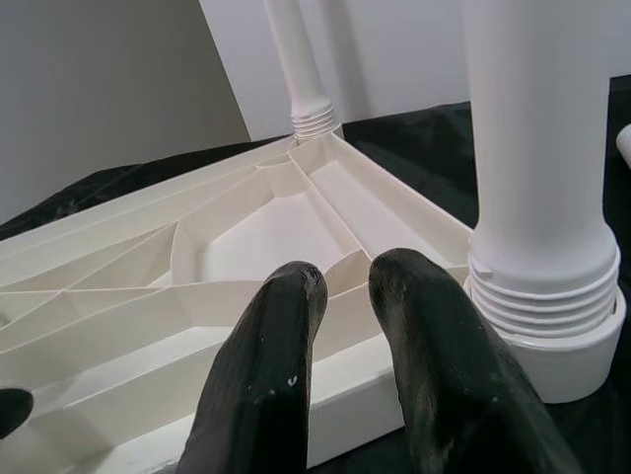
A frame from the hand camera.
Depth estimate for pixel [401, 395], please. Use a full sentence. The range from the camera to pixel [401, 395] is 3.0 in.
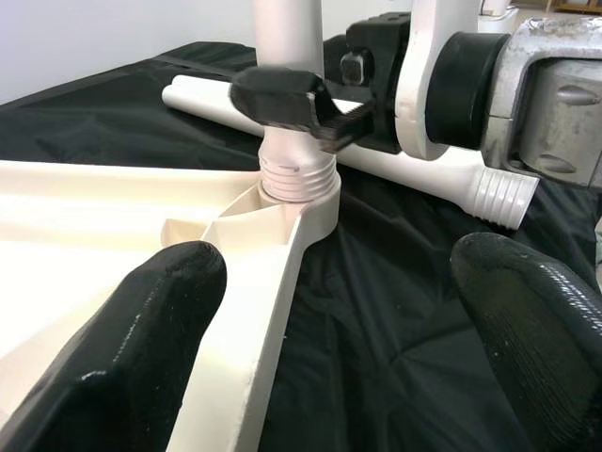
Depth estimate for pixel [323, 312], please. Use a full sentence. The range from the camera to pixel [323, 312] is 8.7 in.
